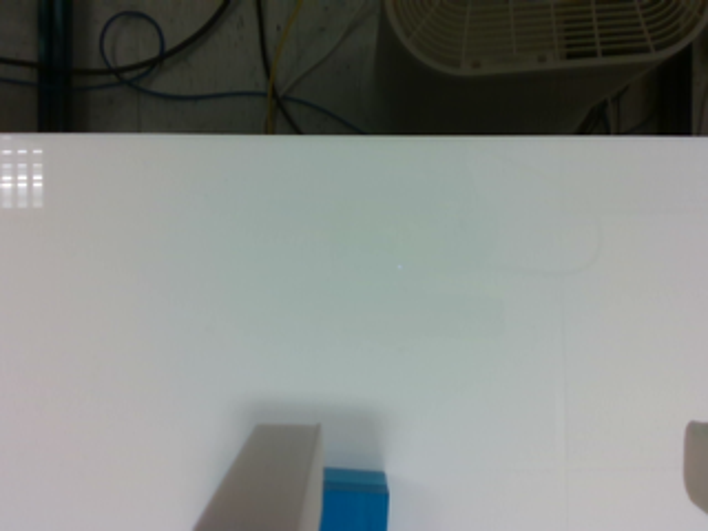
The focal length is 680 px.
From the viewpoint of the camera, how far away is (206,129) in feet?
3.888

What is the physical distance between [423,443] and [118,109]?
1042 mm

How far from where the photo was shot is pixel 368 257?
0.307 metres

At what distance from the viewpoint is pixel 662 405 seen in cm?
30.7

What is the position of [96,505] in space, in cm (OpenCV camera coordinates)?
(-11.7, 10.8, 30.7)

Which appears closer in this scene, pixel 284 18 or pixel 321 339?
pixel 321 339

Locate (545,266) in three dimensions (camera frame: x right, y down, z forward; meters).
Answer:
(0.085, 0.001, 0.307)

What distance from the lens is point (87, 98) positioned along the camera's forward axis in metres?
1.182

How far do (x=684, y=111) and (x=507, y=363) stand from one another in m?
1.085

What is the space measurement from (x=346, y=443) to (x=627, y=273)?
0.148 metres

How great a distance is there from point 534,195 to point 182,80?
3.267 feet

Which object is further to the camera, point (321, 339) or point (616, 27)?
point (616, 27)

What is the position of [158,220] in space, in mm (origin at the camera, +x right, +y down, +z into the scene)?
(-89, -20, 307)

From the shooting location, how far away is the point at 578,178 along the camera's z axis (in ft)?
1.008

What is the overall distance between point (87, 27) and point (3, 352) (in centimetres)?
102.4

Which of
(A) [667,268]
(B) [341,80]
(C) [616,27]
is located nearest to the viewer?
(A) [667,268]

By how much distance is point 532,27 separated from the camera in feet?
2.748

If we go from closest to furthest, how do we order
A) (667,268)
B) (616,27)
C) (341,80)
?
(667,268) < (616,27) < (341,80)

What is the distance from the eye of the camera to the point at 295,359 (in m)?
0.307

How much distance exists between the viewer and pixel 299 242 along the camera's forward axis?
0.307 meters

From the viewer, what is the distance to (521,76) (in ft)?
2.787

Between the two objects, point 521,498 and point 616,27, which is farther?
point 616,27

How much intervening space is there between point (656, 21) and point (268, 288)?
2.407 ft
